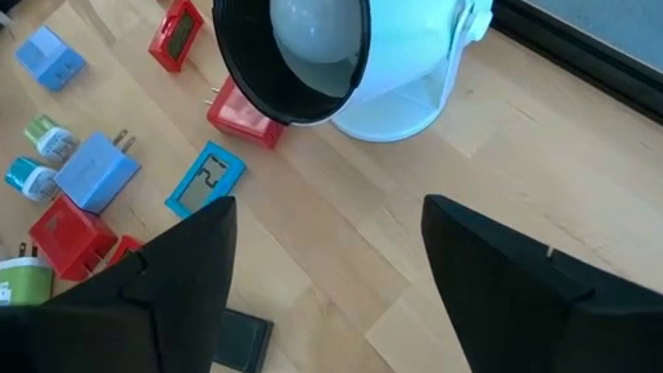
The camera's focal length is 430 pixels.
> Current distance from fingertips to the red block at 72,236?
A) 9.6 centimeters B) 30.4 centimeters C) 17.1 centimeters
B
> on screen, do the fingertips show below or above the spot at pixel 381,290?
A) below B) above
B
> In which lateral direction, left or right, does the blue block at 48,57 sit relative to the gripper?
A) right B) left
B
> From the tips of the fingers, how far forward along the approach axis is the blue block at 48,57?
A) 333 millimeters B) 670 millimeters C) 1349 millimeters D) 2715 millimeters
A
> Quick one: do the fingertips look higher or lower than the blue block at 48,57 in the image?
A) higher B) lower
B
